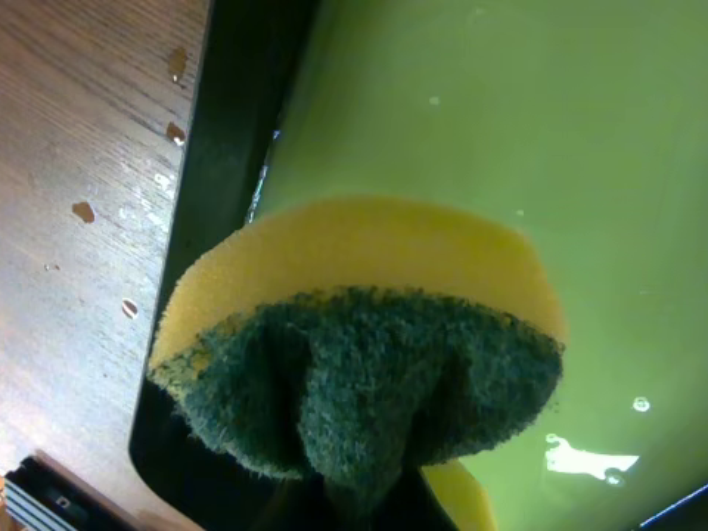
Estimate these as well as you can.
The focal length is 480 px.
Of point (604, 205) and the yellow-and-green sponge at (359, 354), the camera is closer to the yellow-and-green sponge at (359, 354).
